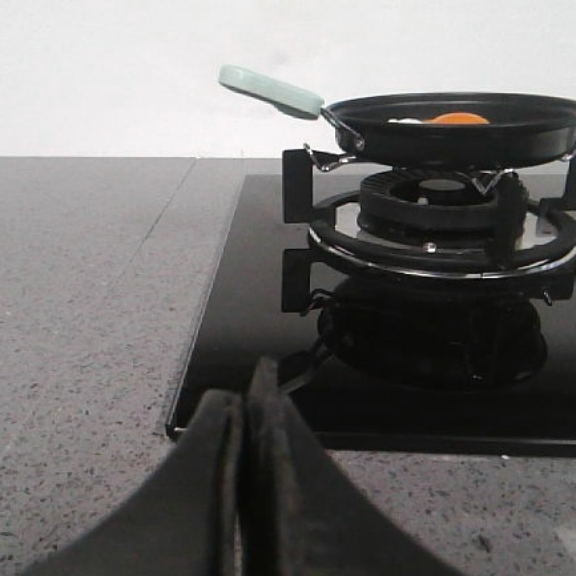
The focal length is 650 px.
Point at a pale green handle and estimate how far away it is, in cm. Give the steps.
Position in the image: (289, 99)
Edge pixels: (220, 75), (319, 109)
Size in the image = √((319 − 220)² + (109 − 75)²) = 105 px
True size ≈ 6.2 cm
Distance = focal length × true size ÷ size in the image = 650 × 6.2 ÷ 105 = 38.4 cm
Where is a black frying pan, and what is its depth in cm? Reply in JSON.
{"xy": [514, 139], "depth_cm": 34.3}
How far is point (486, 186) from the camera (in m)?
0.372
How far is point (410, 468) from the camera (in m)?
0.237
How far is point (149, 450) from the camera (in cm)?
24.9
